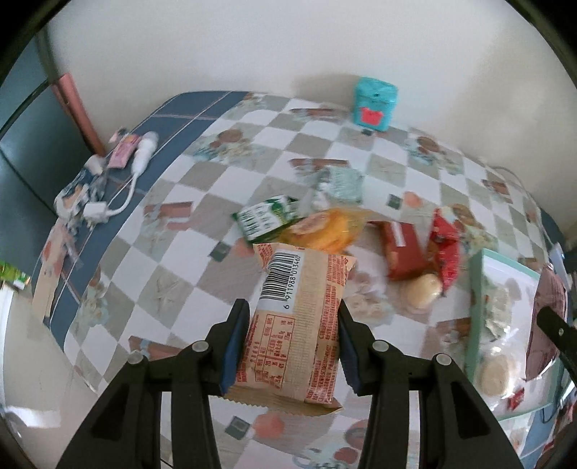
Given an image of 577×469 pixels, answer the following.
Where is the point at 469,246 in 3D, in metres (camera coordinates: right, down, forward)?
(0.271, -0.002, 0.249)

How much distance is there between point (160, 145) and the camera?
0.377 meters

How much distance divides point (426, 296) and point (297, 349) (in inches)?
7.00

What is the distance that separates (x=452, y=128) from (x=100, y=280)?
0.713m

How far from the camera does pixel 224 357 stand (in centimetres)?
7.2

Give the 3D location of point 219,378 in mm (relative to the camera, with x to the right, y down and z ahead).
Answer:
(-23, 44, 63)

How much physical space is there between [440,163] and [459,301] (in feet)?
0.871

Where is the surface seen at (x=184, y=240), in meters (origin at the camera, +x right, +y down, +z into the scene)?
(-0.136, -0.010, 0.269)

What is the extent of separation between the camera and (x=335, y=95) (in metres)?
0.399

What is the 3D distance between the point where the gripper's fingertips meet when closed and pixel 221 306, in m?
0.126

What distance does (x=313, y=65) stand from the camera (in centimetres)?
35.6

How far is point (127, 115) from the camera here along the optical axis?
2.215 ft

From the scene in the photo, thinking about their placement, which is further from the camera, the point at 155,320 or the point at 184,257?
the point at 184,257

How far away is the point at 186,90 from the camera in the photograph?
509mm

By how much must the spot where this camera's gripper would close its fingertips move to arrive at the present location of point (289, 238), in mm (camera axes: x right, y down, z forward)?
(2, -44, 81)

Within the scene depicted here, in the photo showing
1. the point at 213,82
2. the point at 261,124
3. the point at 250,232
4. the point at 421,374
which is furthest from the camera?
the point at 213,82

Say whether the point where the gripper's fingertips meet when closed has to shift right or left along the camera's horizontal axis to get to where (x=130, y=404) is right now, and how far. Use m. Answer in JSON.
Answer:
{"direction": "left", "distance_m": 0.048}

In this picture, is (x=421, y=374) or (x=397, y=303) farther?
(x=397, y=303)

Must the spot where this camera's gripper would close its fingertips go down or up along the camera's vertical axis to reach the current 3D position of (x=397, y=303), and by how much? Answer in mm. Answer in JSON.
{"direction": "down", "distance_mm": 28}

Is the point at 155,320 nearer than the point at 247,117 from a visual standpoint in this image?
Yes

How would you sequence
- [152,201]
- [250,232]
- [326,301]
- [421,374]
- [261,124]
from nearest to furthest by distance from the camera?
[421,374]
[326,301]
[250,232]
[152,201]
[261,124]

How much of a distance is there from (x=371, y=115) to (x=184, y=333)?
0.456m

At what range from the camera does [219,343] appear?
78mm

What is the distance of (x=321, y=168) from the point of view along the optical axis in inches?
12.49

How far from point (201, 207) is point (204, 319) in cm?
15.4

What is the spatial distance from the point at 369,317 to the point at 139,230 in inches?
13.09

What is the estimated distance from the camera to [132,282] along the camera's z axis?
0.243m
